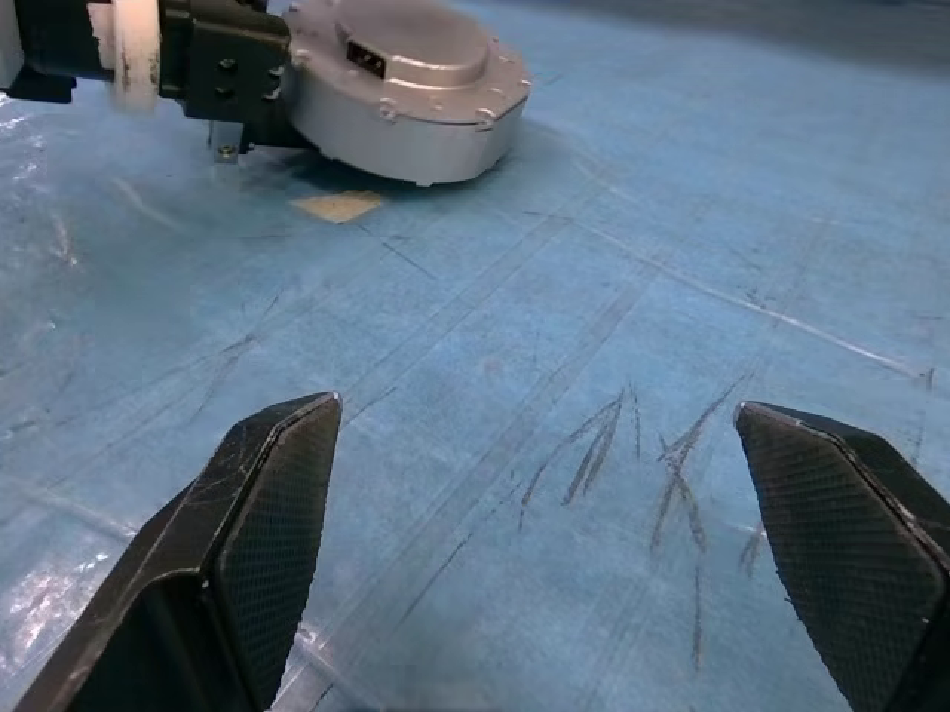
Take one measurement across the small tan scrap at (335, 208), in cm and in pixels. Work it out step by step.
True size ~ 2.8 cm
Opposite edges: (306, 213), (381, 201)
Size in pixels = sqrt((381 - 306)**2 + (213 - 201)**2) = 76 px
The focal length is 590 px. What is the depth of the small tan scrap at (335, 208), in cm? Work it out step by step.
Distance from the camera = focal length * true size / size in pixels = 590 * 2.8 / 76 = 21.7 cm
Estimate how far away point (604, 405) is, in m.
0.150
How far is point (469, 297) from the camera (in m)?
0.180
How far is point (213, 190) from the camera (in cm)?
22.7
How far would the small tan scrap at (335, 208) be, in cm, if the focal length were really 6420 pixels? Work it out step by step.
Distance from the camera = focal length * true size / size in pixels = 6420 * 2.8 / 76 = 236.5 cm
